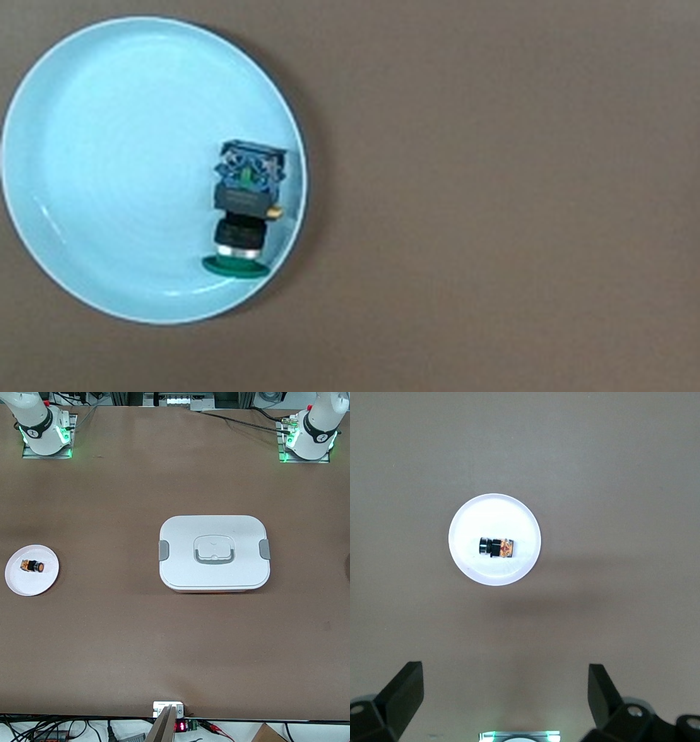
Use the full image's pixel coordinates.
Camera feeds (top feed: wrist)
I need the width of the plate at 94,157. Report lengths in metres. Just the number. 0.183
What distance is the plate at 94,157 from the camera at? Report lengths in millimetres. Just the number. 565
